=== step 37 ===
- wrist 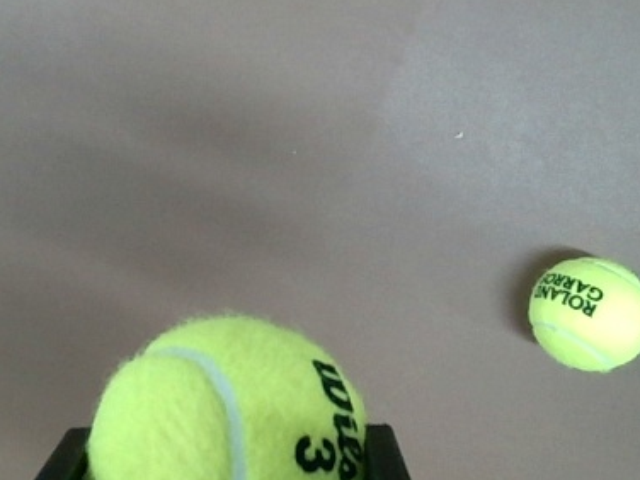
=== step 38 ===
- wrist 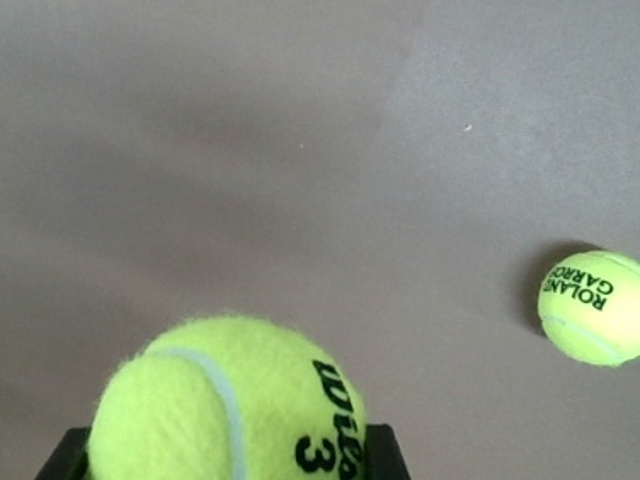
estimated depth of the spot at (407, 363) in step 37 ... 0.460 m.
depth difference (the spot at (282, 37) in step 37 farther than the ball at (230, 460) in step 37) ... 0.303 m.
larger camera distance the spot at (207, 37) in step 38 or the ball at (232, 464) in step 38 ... The spot at (207, 37) in step 38.
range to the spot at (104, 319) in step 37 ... 0.470 m.
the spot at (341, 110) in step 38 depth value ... 0.430 m.
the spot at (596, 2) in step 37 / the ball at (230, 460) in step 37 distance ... 0.389 m.
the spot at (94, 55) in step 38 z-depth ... 0.436 m.
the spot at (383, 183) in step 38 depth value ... 0.437 m.
